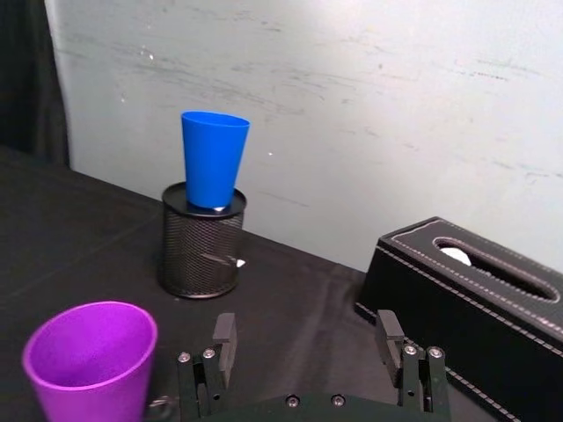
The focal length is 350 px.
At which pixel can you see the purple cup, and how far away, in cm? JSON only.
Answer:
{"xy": [92, 360], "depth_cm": 22.1}

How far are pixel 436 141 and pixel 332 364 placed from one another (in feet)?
1.520

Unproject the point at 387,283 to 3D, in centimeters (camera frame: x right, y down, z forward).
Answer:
(10.7, 7.2, 34.8)

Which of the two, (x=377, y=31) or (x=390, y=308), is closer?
(x=390, y=308)

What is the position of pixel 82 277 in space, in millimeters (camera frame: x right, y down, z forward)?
(-206, 68, 356)

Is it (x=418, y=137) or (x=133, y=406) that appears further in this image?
(x=418, y=137)

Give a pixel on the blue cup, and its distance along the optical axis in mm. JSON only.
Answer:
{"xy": [213, 158], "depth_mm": 309}

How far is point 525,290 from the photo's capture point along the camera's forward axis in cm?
32.5

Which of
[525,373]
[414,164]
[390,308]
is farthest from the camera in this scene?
[414,164]

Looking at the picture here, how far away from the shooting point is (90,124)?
929 mm

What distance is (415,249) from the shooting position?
1.097 feet

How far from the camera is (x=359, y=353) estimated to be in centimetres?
32.9

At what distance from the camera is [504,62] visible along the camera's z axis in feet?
1.765

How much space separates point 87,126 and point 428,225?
36.00 inches

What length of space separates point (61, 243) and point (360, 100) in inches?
20.85

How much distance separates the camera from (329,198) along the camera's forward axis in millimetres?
733

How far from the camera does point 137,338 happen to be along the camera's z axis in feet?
0.720

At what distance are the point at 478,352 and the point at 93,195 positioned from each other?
528mm

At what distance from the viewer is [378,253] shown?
34.9cm
